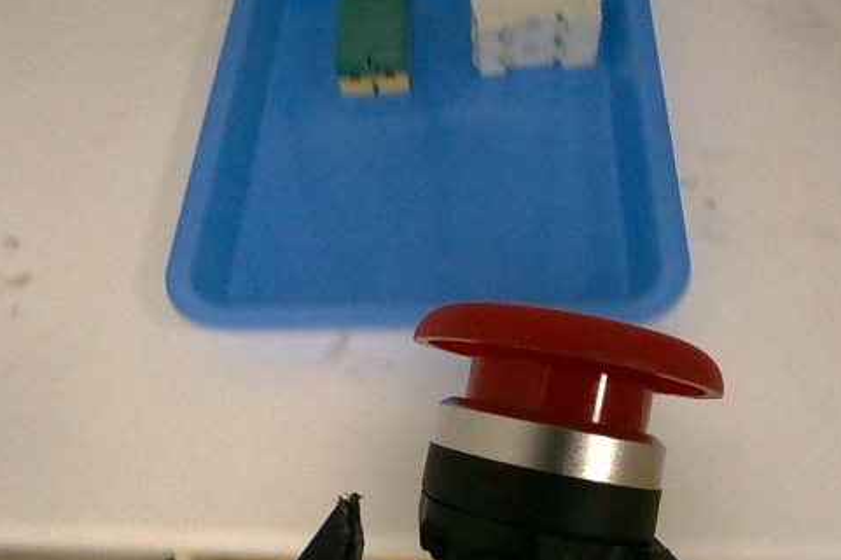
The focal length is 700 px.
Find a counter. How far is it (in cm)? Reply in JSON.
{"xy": [30, 368], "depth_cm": 38.6}
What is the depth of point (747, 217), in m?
0.384
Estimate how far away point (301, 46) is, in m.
0.475
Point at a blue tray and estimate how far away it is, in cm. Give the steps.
Position in the image: (432, 254)
Edges: (203, 129), (668, 129)
Size in pixels = 668 - 203 = 465 px
True size ≈ 26.7 cm
Depth = focal length × true size / size in pixels = 700 × 26.7 / 465 = 40.2 cm
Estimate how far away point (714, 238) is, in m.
0.379
